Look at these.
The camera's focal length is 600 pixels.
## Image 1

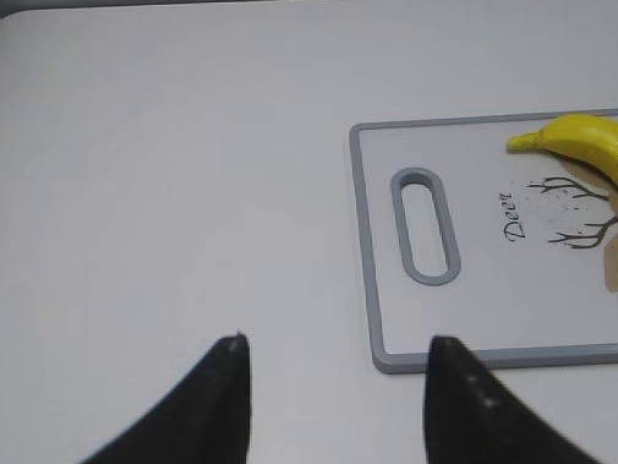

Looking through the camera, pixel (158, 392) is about 14.8 inches away.
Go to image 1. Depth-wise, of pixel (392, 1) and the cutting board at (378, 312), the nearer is the cutting board at (378, 312).
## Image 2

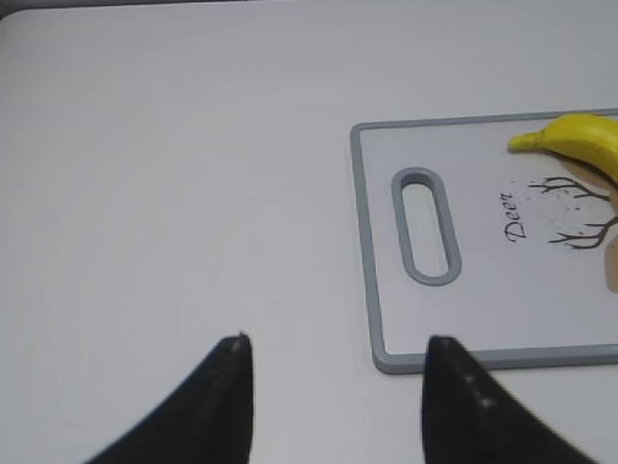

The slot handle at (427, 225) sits 17.5 inches from the camera.
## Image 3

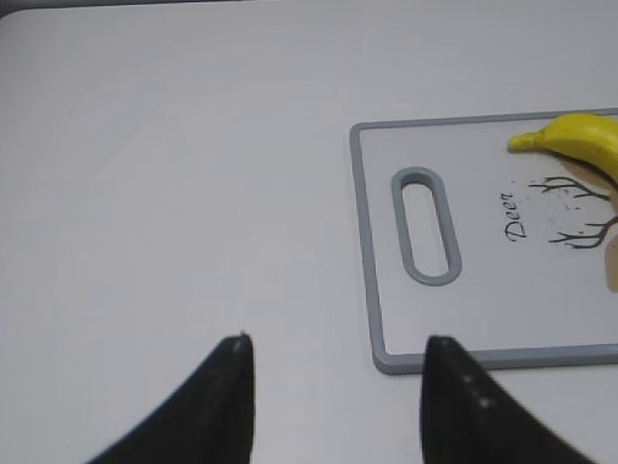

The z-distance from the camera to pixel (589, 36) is 22.9 inches.
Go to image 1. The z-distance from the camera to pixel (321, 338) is 15.4 inches.
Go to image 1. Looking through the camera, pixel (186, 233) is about 18.1 inches away.
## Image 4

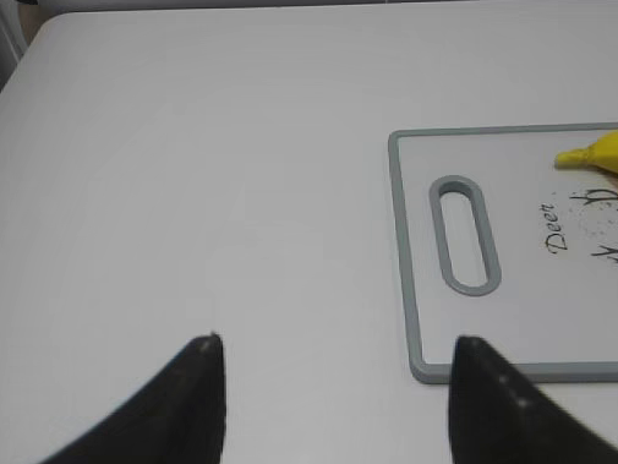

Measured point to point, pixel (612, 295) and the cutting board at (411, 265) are 5.2 inches apart.
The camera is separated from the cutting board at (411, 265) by 16.9 inches.
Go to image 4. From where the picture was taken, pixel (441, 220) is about 17.8 inches away.
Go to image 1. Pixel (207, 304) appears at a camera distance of 16.4 inches.
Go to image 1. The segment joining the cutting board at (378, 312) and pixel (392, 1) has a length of 15.8 inches.
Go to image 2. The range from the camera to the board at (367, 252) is 17.0 inches.
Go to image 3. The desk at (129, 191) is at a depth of 19.4 inches.
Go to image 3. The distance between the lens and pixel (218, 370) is 4.0 inches.
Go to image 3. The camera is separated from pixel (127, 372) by 15.2 inches.
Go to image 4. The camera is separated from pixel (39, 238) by 18.9 inches.
